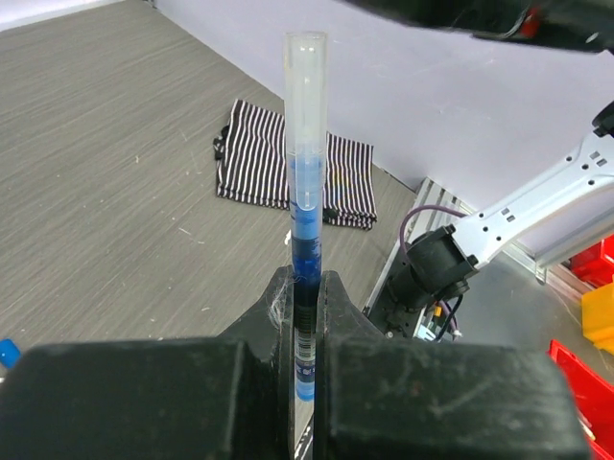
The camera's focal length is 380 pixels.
pixel (53,239) depth from viewpoint	43cm
pixel (571,169) depth estimate	41cm
foreground pick, pixel (487,211) vs pixel (247,82)	pixel (487,211)
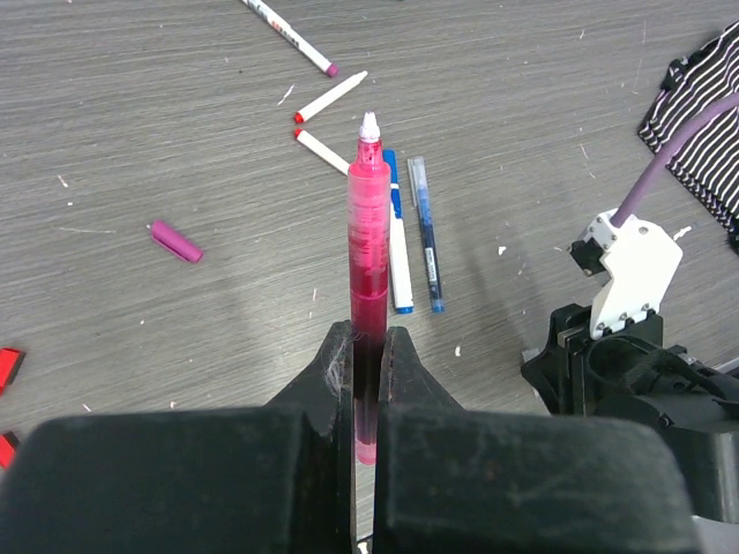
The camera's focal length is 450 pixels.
pixel (424,150) depth from viewpoint	42cm
pixel (396,44) depth estimate	43cm
foreground pick, pixel (204,237) vs pixel (390,54)	pixel (204,237)
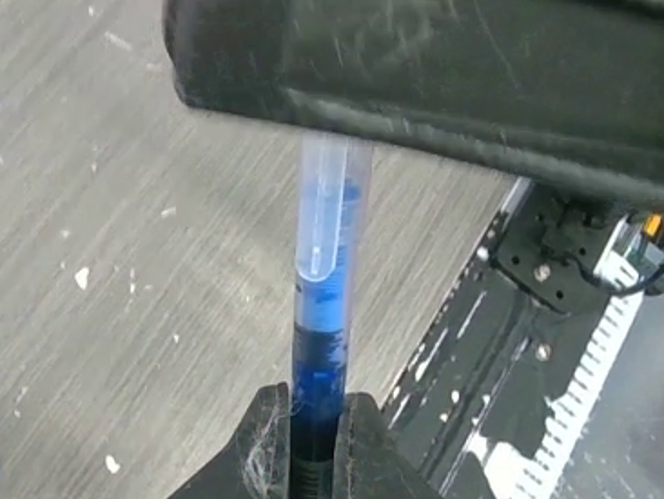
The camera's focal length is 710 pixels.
pixel (340,429) depth from viewpoint	12cm
pixel (458,287) depth estimate	48cm
foreground pick, pixel (234,98) vs pixel (58,29)	pixel (234,98)
